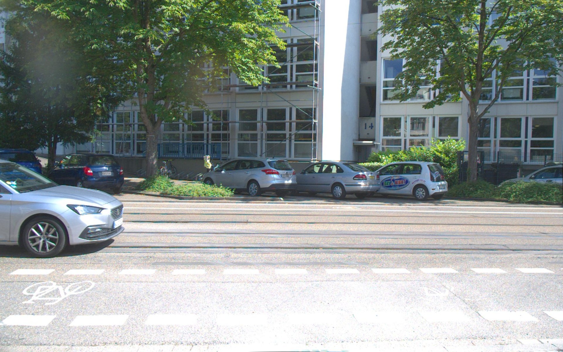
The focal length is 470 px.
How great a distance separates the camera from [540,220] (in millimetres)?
12308

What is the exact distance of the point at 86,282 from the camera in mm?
5957

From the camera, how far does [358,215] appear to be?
42.1ft

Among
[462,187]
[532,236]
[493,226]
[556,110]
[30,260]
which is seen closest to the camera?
[30,260]

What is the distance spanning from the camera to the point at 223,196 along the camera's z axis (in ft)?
55.1

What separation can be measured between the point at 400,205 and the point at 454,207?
1764 millimetres

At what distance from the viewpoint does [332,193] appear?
60.3 ft

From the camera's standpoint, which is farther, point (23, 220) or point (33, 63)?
point (33, 63)

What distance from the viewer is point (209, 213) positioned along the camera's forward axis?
12.7m

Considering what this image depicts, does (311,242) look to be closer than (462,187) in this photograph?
Yes

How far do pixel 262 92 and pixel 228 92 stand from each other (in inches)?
86.1

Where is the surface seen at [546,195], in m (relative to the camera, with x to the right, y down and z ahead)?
(9.76, 0.81, 17.78)

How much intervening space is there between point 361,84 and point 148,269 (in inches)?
1135

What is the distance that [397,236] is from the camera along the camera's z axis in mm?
9396

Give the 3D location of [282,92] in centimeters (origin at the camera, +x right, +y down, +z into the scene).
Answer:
(-21, -440, 2708)

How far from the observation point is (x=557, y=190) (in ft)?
58.4

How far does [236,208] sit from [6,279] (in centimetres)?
836

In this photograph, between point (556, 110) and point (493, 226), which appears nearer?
point (493, 226)

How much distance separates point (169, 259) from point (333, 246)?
9.31 ft

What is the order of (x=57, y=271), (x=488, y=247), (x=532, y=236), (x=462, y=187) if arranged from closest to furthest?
(x=57, y=271), (x=488, y=247), (x=532, y=236), (x=462, y=187)

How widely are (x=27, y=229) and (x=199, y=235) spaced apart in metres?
2.97

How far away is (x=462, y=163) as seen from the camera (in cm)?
2601

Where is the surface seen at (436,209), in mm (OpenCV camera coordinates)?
(4740, 1085, 14882)
